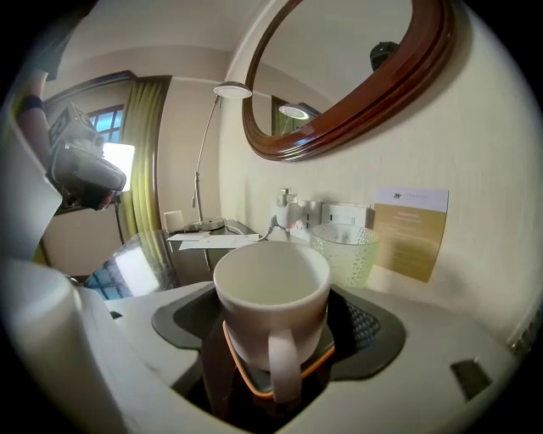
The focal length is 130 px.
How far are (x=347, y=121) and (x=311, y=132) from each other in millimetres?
75

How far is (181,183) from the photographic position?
1.015 meters

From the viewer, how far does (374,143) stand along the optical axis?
0.476 ft

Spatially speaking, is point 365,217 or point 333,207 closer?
point 365,217

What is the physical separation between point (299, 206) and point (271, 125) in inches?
11.70

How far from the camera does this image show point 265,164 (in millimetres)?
421

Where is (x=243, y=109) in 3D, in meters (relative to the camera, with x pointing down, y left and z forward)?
(-0.528, 0.149, 0.503)

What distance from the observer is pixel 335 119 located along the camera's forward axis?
0.167 meters

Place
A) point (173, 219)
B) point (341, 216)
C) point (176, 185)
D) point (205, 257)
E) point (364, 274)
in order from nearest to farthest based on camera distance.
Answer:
point (364, 274) < point (341, 216) < point (205, 257) < point (173, 219) < point (176, 185)

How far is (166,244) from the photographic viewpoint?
1.231ft

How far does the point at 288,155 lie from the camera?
0.284 m

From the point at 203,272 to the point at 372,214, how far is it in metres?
0.332

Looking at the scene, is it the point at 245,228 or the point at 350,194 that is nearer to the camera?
the point at 350,194

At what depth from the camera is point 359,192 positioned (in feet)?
0.588

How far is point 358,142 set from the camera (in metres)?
0.166

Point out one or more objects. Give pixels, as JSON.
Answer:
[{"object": "white ceramic mug", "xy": [271, 288]}, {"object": "dimpled pale-green glass tumbler", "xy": [346, 252]}, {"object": "tan card", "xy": [408, 234]}]

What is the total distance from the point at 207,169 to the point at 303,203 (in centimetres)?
119.6

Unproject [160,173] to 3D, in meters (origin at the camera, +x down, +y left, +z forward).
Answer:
(-0.409, 1.014, 0.897)
